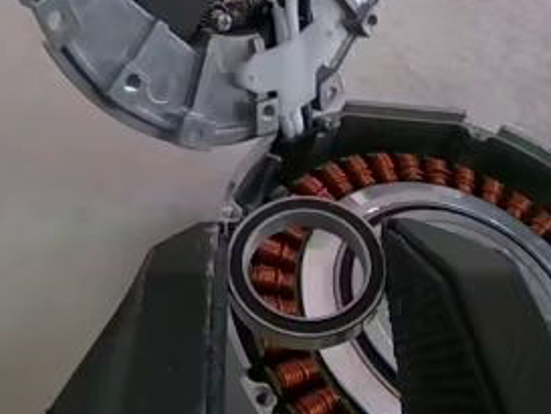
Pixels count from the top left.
Operator: distance from camera to the spot at pixel (511,152)?
Robot: 6.3 inches
Operator: distance from camera to the spot at pixel (449,25)?
Robot: 9.1 inches
Operator: distance from camera to the spot at pixel (196,281)?
Robot: 3.1 inches
Operator: distance from camera to the spot at pixel (178,350)?
Robot: 2.7 inches
Operator: distance from camera to the spot at pixel (483,180)?
Robot: 6.3 inches
Operator: distance from camera to the spot at pixel (545,33)?
Robot: 9.5 inches
